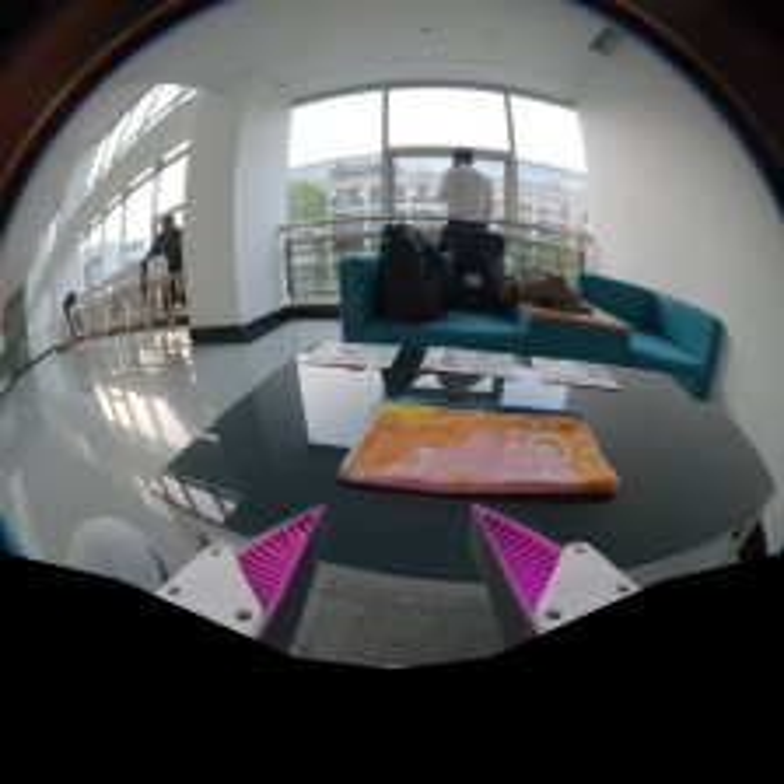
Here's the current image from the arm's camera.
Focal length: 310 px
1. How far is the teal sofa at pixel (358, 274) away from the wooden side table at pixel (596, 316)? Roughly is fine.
Taking depth into account, the teal sofa at pixel (358, 274) and the wooden side table at pixel (596, 316) are 94 centimetres apart.
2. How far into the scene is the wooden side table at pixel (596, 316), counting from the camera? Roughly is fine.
The camera sees the wooden side table at pixel (596, 316) at a depth of 100 centimetres.
